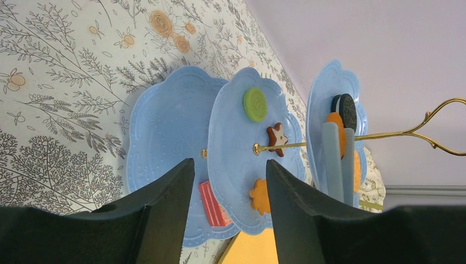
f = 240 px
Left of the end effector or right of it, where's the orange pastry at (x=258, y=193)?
Right

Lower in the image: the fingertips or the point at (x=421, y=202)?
The point at (x=421, y=202)

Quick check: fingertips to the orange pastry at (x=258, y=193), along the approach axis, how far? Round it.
About 0.04 m

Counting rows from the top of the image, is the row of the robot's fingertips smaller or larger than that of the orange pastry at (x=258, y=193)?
Smaller

